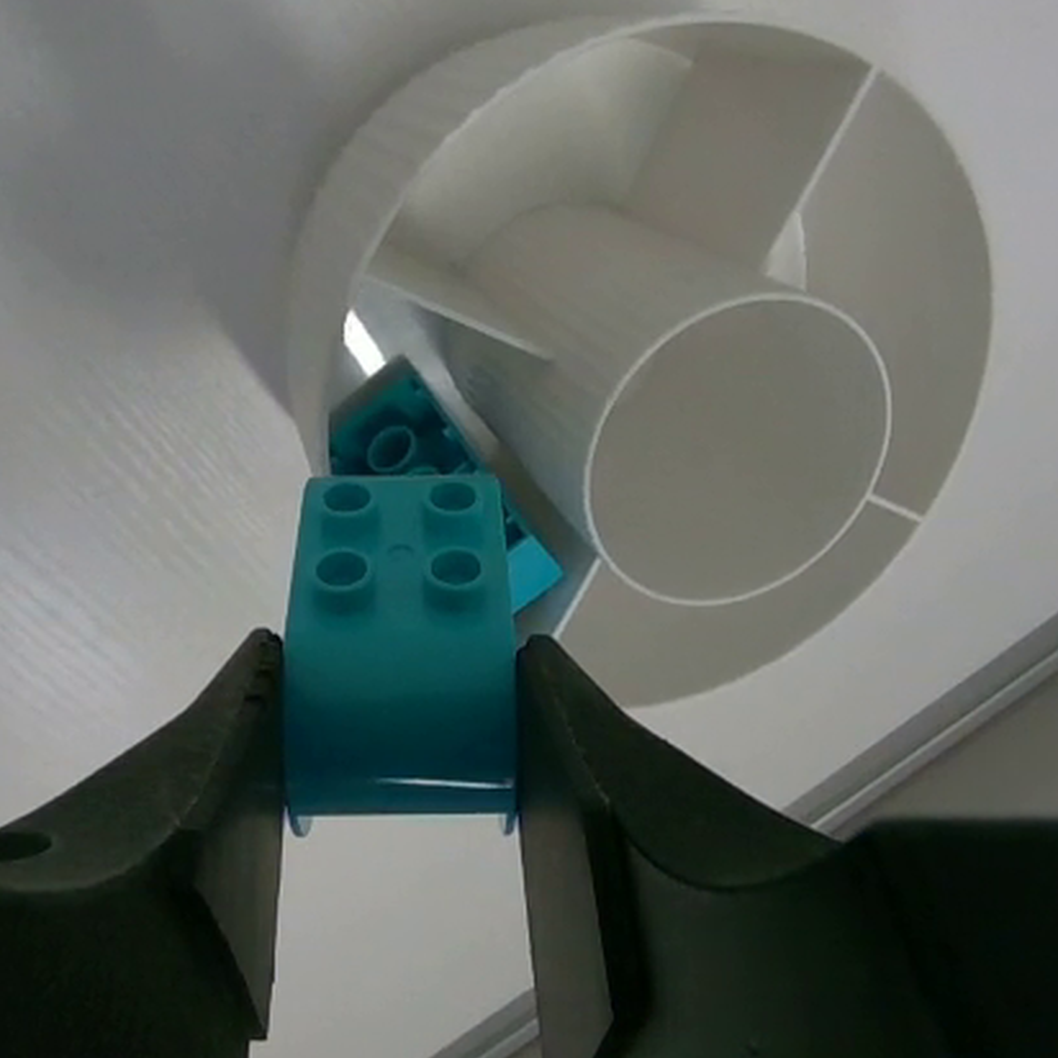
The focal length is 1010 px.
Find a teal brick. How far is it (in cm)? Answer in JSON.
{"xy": [399, 627], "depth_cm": 13.5}
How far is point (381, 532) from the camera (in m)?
0.15
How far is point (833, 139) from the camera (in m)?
0.20
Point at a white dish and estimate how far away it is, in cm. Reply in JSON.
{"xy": [918, 165], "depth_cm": 20.4}
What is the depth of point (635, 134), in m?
0.25
